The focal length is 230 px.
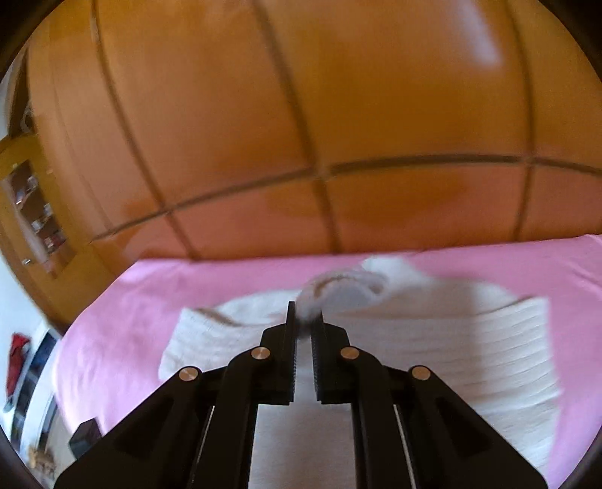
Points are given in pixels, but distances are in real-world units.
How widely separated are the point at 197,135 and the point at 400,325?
43.6 centimetres

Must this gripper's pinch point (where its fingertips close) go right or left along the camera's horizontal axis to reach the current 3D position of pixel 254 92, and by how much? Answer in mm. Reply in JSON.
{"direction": "left", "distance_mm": 71}

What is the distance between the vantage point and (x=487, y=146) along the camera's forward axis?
23.7cm

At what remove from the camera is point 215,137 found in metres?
0.348

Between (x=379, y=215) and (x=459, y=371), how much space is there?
10.60 inches

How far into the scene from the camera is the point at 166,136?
362 mm

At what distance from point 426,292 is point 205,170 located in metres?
0.424

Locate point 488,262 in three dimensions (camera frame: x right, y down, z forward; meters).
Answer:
(0.305, 0.019, 0.287)

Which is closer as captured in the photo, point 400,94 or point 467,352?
point 467,352

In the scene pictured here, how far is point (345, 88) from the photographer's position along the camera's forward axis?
0.254 meters

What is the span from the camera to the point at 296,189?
1.250 feet

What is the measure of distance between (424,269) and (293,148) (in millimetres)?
278

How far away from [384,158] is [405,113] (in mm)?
78

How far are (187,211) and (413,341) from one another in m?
0.497

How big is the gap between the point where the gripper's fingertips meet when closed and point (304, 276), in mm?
266

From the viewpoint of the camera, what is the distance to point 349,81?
247 millimetres

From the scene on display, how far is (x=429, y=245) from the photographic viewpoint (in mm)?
374

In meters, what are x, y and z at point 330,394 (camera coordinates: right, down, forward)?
(0.011, 0.051, 0.070)

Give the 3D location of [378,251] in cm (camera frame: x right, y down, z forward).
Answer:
(14.3, 0.1, 41.1)

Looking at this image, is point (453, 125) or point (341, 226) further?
point (341, 226)

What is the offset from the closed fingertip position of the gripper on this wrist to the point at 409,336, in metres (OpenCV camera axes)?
(0.124, 0.063, 0.106)

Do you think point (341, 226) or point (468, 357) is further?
point (341, 226)

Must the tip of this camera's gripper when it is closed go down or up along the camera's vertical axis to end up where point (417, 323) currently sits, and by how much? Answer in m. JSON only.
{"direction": "down", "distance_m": 0.051}

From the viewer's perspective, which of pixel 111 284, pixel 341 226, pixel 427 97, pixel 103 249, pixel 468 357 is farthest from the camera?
pixel 103 249

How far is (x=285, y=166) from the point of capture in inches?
14.12

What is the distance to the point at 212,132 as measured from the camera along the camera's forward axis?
1.125 ft

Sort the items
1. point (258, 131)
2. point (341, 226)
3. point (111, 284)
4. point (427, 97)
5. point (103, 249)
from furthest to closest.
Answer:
point (103, 249) > point (111, 284) > point (341, 226) > point (258, 131) > point (427, 97)
